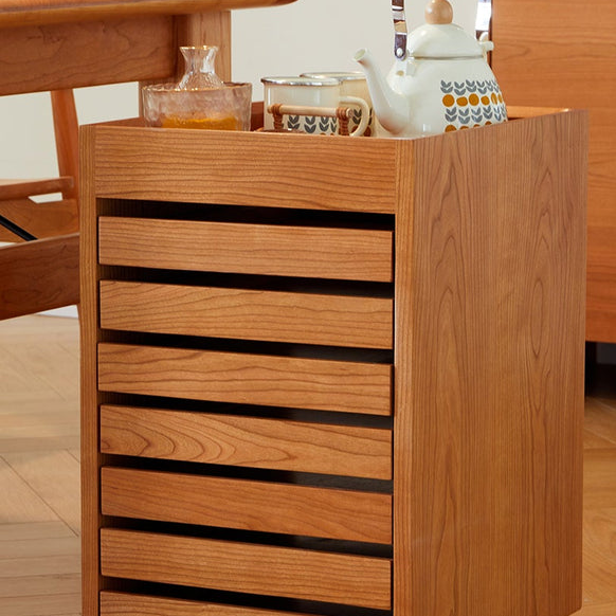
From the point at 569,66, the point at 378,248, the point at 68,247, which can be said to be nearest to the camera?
the point at 378,248

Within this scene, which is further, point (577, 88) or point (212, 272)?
point (577, 88)

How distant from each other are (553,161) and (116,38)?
769 mm

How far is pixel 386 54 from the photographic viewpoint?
720cm

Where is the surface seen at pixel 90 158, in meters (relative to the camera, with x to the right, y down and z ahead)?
(-0.21, -0.15, 3.45)

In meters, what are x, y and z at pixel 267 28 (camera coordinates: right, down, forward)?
(-0.09, -0.59, 7.33)

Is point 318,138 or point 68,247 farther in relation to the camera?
point 68,247

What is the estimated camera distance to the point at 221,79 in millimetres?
3720

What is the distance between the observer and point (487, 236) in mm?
3423

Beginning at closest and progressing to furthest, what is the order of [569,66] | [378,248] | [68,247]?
[378,248]
[68,247]
[569,66]

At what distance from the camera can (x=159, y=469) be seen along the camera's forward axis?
3.55m

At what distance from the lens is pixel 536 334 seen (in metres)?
3.64

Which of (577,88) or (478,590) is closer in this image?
(478,590)

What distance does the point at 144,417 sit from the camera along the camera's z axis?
11.4 feet

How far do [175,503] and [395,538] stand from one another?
0.90ft

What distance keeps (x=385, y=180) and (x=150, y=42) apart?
119 centimetres

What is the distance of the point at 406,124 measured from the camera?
136 inches

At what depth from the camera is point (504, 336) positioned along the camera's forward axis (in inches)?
139

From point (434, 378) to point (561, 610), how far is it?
25.7 inches

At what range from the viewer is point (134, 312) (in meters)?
3.44

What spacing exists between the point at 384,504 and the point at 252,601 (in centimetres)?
25

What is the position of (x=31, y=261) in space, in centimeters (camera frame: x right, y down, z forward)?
(-34, -6, 424)

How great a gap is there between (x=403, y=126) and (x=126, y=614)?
22.4 inches
